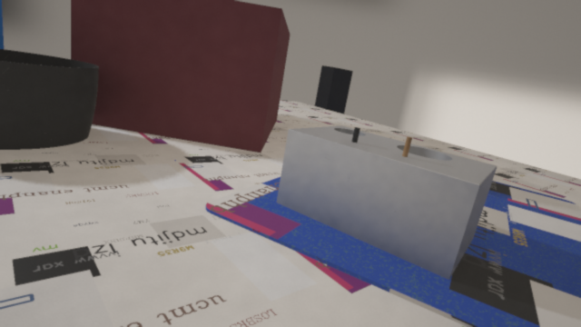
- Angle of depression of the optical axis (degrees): 15
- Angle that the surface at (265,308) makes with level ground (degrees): 0
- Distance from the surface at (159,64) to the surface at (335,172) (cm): 32.5
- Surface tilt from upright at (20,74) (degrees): 1
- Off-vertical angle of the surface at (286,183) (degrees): 0
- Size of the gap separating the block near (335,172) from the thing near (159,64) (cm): 14.1
